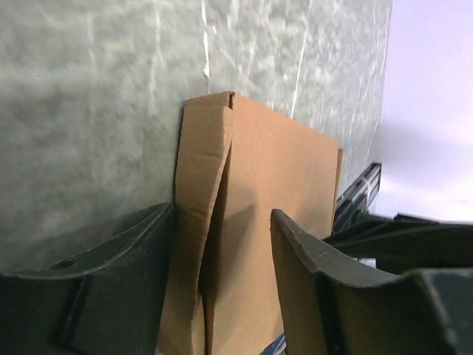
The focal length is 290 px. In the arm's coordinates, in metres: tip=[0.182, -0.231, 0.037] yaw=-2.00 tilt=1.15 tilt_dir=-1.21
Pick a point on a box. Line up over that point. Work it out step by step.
Box: at (250, 162)
Spot straight below the gripper: (224, 213)
Error right in the image ≈ 0.015 m
Error up in the image ≈ 0.025 m
Image right, in the arm's axes = (cos(yaw), sin(yaw)) = (cos(-2.00), sin(-2.00)) = (-0.416, -0.909)
Image up, in the arm's axes = (-sin(yaw), cos(yaw)) = (0.909, -0.416)
Move = error right * image right + error up * image up = 0.015 * (-0.416, -0.909) + 0.025 * (0.909, -0.416) = (0.016, -0.024) m
Goal = tip + move = (0.182, -0.231) + (0.016, -0.024) = (0.198, -0.255) m
Distance to move = sqrt(0.016^2 + (-0.024)^2) = 0.029 m
Lined up to begin with (within 0.02 m)? 0.029 >= 0.02, so no
